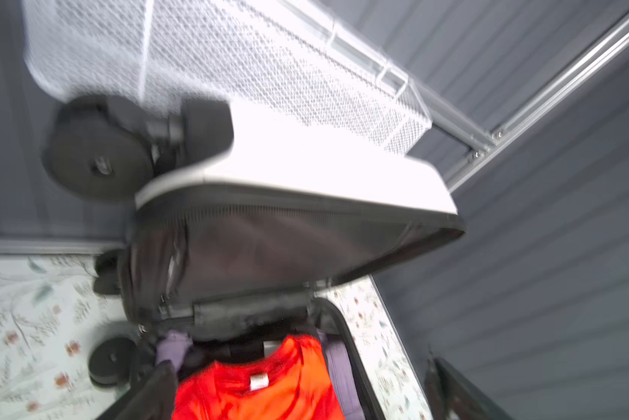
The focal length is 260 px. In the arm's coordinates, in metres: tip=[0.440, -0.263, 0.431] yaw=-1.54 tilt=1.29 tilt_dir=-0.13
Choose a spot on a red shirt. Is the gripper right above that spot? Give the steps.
Red shirt: at (286, 417)
Where the gripper would land: below the image
Error right in the image ~ 0.153 m
Error up in the image ~ 0.051 m
Image right, in the arm's axes = (cos(yaw), sin(yaw)) = (cos(-1.54), sin(-1.54)) = (0.031, -1.000)
Image up, in the arm's axes = (-sin(yaw), cos(yaw)) = (1.000, 0.031)
Move = error right * image right + error up * image up = 0.153 * (0.031, -1.000) + 0.051 * (1.000, 0.031) = (0.056, -0.151) m
Goal = tip + move = (0.440, -0.263) + (0.056, -0.151) = (0.496, -0.414) m
Length of the move = sqrt(0.056**2 + (-0.151)**2) = 0.161 m
Lined up (within 0.02 m)? 0.161 >= 0.02, so no
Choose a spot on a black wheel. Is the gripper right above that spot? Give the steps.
Black wheel: at (109, 362)
Where the gripper would land: below the image
Error right in the image ~ -0.098 m
Error up in the image ~ 0.098 m
Image right, in the arm's axes = (cos(yaw), sin(yaw)) = (cos(-1.54), sin(-1.54)) = (0.031, -1.000)
Image up, in the arm's axes = (-sin(yaw), cos(yaw)) = (1.000, 0.031)
Move = error right * image right + error up * image up = -0.098 * (0.031, -1.000) + 0.098 * (1.000, 0.031) = (0.095, 0.101) m
Goal = tip + move = (0.440, -0.263) + (0.095, 0.101) = (0.535, -0.162) m
Length of the move = sqrt(0.095**2 + 0.101**2) = 0.139 m
Lined up (within 0.02 m)? 0.139 >= 0.02, so no
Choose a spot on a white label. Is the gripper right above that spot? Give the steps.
White label: at (259, 380)
Where the gripper would land: below the image
Error right in the image ~ 0.101 m
Error up in the image ~ 0.089 m
Image right, in the arm's axes = (cos(yaw), sin(yaw)) = (cos(-1.54), sin(-1.54)) = (0.031, -1.000)
Image up, in the arm's axes = (-sin(yaw), cos(yaw)) = (1.000, 0.031)
Move = error right * image right + error up * image up = 0.101 * (0.031, -1.000) + 0.089 * (1.000, 0.031) = (0.092, -0.098) m
Goal = tip + move = (0.440, -0.263) + (0.092, -0.098) = (0.532, -0.361) m
Length of the move = sqrt(0.092**2 + (-0.098)**2) = 0.134 m
Lined up (within 0.02 m)? 0.134 >= 0.02, so no
